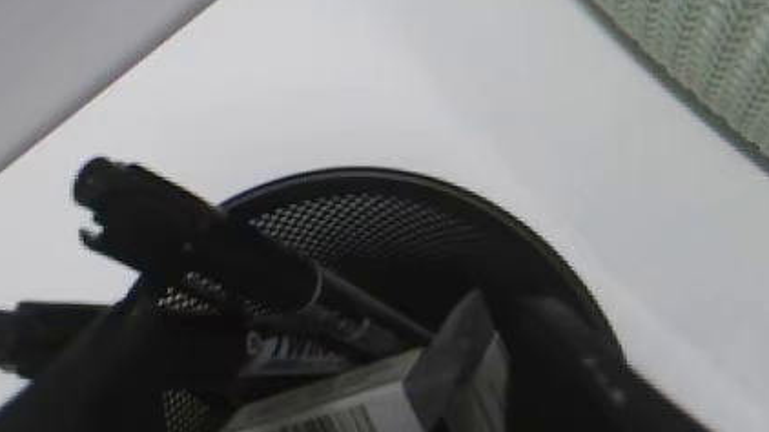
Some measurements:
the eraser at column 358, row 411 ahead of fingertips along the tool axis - 1.4 cm
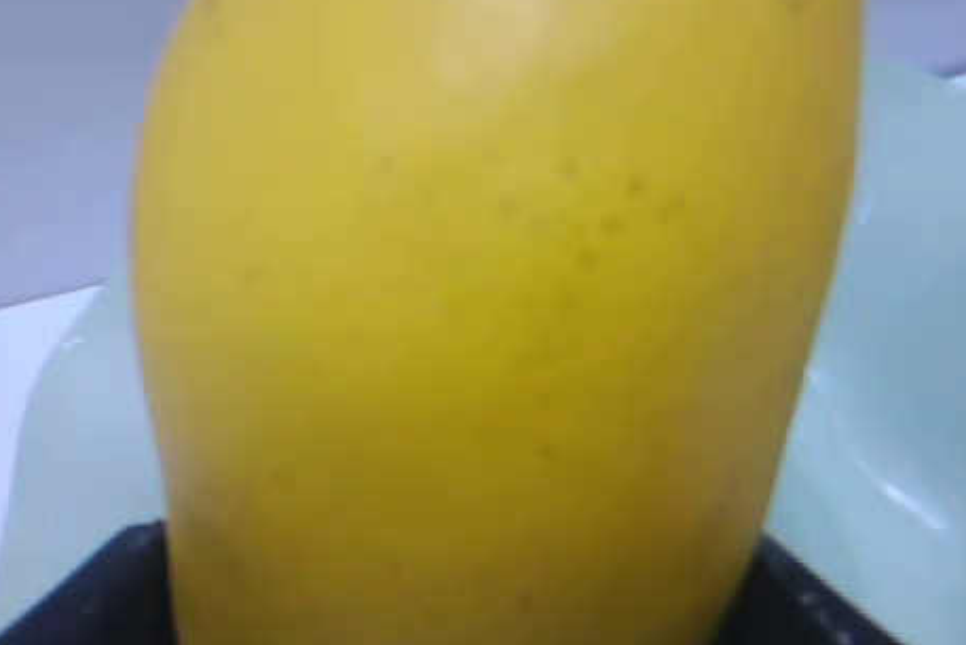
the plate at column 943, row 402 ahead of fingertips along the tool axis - 8.9 cm
